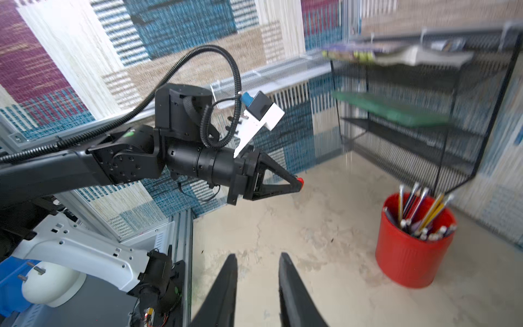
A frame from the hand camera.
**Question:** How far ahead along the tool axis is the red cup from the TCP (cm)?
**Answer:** 17

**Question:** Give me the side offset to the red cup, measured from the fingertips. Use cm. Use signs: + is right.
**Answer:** 27

